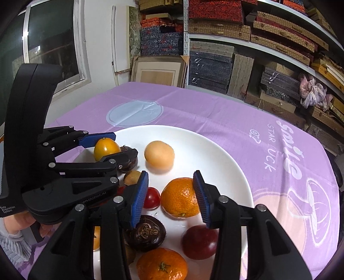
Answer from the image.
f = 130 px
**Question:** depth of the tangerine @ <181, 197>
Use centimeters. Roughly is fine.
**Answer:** 12 centimeters.

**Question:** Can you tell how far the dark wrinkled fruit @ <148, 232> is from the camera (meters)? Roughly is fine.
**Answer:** 0.11 meters.

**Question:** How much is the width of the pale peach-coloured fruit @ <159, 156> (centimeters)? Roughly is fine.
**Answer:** 4 centimeters.

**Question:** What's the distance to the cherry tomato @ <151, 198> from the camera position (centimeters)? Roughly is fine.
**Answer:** 14 centimeters.

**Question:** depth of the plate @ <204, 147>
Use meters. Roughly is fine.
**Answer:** 0.20 meters.

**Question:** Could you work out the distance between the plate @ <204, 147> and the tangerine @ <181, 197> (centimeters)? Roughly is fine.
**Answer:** 10 centimeters.

